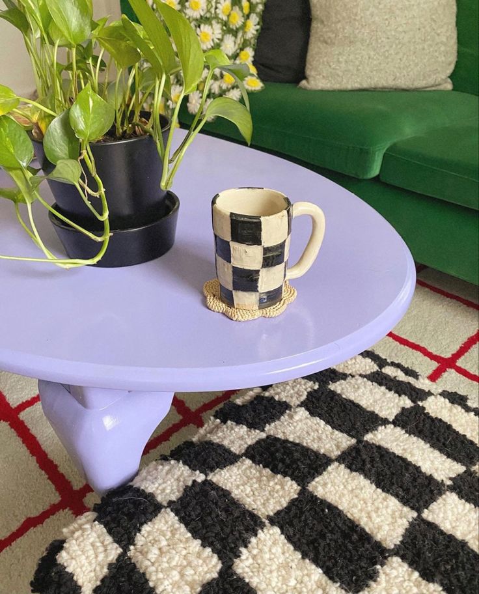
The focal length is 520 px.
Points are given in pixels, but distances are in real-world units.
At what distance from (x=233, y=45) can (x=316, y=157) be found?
0.46 metres

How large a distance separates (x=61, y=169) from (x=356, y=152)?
1024mm

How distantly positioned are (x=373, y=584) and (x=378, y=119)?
1.15 metres

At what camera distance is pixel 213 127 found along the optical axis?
1.73 m

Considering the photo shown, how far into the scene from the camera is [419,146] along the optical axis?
1311mm

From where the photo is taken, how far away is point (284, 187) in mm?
862

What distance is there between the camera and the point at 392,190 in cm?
139

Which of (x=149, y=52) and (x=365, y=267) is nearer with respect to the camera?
(x=149, y=52)

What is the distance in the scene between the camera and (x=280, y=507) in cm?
66

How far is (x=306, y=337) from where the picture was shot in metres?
0.55

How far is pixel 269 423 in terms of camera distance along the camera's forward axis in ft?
2.61

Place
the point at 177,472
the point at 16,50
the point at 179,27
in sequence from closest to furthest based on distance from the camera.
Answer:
the point at 179,27, the point at 177,472, the point at 16,50

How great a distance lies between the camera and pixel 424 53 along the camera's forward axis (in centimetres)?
161

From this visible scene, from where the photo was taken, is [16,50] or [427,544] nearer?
[427,544]

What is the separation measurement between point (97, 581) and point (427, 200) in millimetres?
1137

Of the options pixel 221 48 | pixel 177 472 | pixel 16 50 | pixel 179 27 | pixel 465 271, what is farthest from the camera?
pixel 16 50

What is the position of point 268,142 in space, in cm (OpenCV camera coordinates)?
(9, -46, 156)

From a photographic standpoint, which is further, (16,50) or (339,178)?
(16,50)

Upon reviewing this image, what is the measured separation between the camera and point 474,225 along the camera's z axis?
1.26 metres

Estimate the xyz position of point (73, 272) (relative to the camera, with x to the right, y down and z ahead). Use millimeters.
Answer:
(-205, -30, 644)

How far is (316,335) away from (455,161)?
2.91 ft

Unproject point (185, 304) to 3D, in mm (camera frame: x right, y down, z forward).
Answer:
(-62, 9, 596)

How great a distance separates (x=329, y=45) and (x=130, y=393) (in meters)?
1.33
